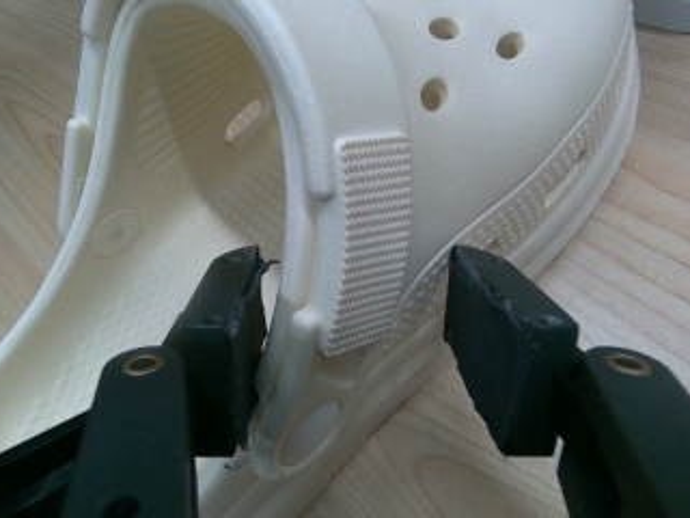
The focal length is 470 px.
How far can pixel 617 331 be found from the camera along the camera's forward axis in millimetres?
137

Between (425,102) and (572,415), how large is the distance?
0.187ft

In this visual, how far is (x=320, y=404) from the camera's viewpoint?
0.088 meters

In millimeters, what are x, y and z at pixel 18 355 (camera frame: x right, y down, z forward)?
(-96, 28, 132)

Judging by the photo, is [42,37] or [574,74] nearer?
[574,74]

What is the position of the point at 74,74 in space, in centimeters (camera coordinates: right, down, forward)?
(-14.8, -10.1, 24.7)

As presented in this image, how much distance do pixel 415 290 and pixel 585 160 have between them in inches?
2.09

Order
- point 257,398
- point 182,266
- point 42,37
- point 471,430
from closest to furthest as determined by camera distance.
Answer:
point 257,398 < point 471,430 < point 182,266 < point 42,37

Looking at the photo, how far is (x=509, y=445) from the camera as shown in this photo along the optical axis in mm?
74

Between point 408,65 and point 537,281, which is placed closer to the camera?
point 408,65

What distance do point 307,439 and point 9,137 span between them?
25.0cm

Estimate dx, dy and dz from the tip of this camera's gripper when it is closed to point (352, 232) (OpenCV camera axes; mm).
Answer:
(-1, -10, -42)

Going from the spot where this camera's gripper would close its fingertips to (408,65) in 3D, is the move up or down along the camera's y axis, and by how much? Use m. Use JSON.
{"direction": "up", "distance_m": 0.040}

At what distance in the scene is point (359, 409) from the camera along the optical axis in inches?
4.00

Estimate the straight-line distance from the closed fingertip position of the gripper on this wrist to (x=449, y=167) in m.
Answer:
0.038

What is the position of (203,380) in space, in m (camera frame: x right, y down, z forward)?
(-0.021, 0.018, 0.069)

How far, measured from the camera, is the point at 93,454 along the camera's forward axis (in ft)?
0.164

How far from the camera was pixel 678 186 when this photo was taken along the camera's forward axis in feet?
0.488

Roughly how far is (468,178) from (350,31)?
0.119 feet

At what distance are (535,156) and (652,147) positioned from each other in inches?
3.41

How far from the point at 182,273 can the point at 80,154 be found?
5.5 centimetres

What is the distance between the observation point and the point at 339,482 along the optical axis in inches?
5.42

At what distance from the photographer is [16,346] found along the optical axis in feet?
0.431

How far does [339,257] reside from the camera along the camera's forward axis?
2.81 inches

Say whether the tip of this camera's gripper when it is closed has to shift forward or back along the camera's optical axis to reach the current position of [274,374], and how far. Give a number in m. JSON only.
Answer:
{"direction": "back", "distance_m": 0.034}

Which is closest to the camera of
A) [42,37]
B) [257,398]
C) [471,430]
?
[257,398]

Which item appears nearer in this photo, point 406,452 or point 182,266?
point 406,452
